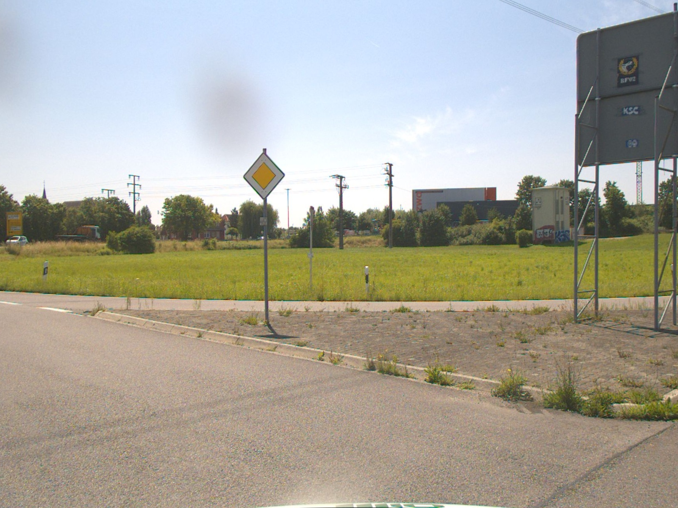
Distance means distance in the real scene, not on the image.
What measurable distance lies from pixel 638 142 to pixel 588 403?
7.83 meters

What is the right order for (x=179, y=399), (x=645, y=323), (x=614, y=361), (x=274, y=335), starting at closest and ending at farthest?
(x=179, y=399) → (x=614, y=361) → (x=274, y=335) → (x=645, y=323)

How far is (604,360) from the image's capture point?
854 cm

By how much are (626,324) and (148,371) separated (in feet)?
27.1

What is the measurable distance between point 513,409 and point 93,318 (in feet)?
33.9

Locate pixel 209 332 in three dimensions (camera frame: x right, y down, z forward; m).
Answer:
(-2.18, 1.27, 11.60)

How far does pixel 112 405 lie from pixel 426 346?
14.8ft

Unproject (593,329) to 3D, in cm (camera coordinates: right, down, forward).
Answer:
(423, 121, 1131)

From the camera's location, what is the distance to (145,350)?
10.2 metres

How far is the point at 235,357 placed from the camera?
959cm

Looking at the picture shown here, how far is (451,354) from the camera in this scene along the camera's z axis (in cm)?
895

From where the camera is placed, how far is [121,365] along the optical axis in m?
8.97

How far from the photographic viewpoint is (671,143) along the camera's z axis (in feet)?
40.5

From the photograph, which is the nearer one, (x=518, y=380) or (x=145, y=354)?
(x=518, y=380)

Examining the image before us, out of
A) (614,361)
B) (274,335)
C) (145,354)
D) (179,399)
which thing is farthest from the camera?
(274,335)

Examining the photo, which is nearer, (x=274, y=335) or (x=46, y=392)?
(x=46, y=392)

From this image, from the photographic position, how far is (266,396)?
7069mm

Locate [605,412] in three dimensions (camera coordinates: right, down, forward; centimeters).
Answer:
(250, 141, 636)

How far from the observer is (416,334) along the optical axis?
1076cm

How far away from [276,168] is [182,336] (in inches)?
127

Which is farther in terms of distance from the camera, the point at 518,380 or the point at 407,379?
the point at 407,379

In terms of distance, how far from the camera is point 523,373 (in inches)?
295

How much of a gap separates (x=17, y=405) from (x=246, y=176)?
21.1 ft
